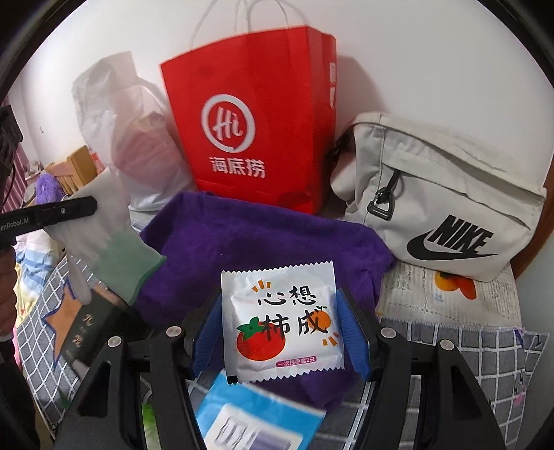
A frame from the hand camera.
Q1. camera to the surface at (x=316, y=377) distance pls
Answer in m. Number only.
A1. 0.152

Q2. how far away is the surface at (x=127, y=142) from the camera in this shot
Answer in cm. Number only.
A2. 26.1

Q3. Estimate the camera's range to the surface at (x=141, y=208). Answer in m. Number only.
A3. 0.356

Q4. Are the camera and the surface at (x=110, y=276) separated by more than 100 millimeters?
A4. Yes.

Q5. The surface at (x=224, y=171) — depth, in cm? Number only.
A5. 30.8

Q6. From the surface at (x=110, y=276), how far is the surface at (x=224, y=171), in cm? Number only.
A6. 21.9

